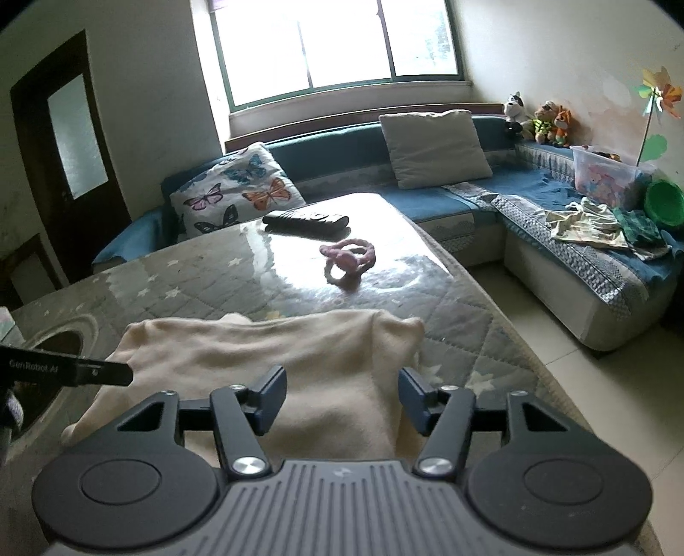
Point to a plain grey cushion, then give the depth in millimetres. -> (x=434, y=147), 1602 mm
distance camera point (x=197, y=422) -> 84 mm.
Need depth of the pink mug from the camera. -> Not in this picture.
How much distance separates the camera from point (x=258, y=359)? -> 209 mm.
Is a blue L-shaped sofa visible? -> Yes.
